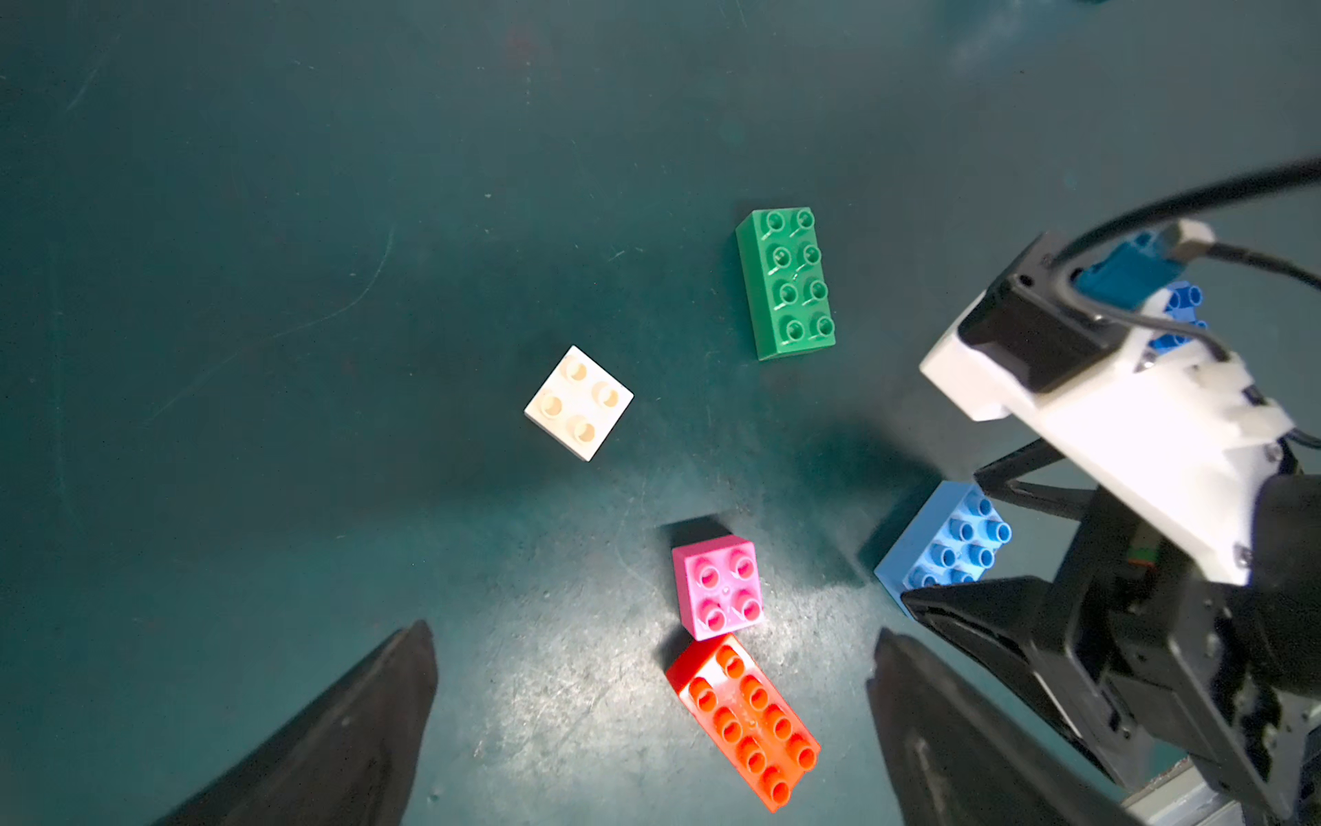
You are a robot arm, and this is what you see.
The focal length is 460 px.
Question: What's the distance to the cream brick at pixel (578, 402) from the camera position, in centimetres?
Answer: 18.5 centimetres.

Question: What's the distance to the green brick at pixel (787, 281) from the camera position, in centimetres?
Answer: 21.1 centimetres.

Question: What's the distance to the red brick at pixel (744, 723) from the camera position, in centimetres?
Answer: 18.8 centimetres.

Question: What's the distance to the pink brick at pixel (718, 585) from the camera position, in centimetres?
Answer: 18.9 centimetres.

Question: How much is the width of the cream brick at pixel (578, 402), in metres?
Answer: 0.031 metres.

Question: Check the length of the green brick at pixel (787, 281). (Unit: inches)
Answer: 2.5 inches.

